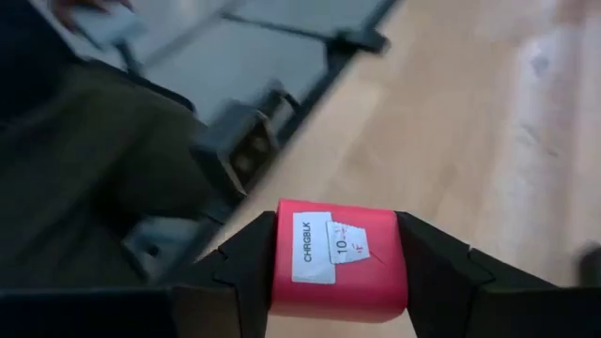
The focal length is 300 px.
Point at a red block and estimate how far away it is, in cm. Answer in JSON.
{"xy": [339, 260], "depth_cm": 8.4}
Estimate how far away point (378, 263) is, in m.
0.085
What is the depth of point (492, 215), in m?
0.176
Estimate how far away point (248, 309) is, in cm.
6.8
